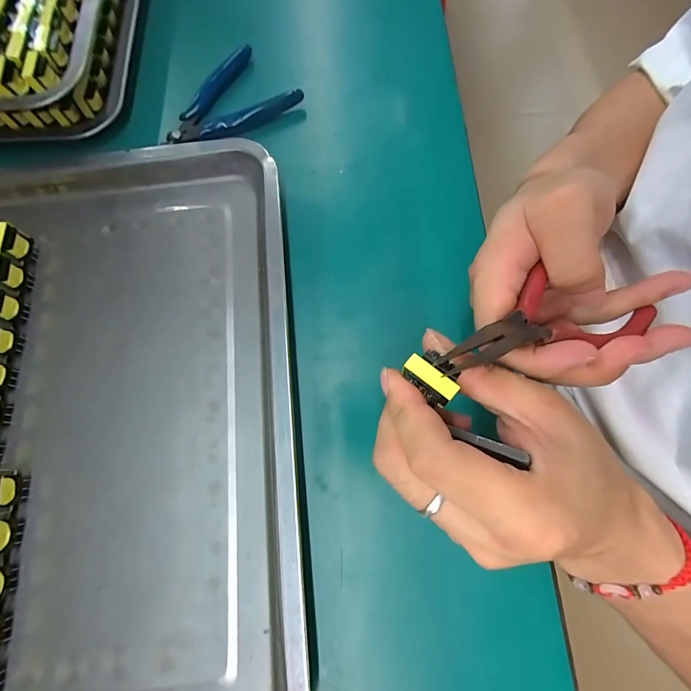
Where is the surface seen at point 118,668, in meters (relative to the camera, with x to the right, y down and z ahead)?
(-0.123, 0.175, 0.192)

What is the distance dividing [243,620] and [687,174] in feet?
1.217

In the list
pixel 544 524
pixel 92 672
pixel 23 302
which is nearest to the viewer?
pixel 544 524

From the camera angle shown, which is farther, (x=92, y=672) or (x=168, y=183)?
(x=168, y=183)

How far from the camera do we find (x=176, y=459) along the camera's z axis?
0.742 ft

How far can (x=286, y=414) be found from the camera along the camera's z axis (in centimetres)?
20.6

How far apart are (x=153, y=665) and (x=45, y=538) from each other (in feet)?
0.323

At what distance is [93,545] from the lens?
0.700ft

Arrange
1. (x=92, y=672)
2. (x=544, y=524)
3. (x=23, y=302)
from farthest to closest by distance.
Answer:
(x=23, y=302) > (x=92, y=672) > (x=544, y=524)

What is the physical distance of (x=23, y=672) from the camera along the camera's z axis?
0.193m

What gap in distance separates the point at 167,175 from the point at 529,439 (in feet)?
0.998

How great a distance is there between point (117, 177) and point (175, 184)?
0.043m

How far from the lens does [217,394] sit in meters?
0.234

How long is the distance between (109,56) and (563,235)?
396 mm

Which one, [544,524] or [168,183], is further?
[168,183]

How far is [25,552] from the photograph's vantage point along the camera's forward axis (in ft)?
0.693

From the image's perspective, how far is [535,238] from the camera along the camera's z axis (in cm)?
17.2

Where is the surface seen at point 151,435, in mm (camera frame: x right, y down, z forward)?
(-127, 58, 231)

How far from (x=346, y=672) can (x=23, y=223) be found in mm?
377

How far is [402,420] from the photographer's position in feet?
0.465

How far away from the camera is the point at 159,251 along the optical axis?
0.885 ft

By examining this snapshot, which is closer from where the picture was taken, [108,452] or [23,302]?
[108,452]

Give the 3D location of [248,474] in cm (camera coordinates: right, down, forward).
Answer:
(-5.9, 7.8, 21.5)
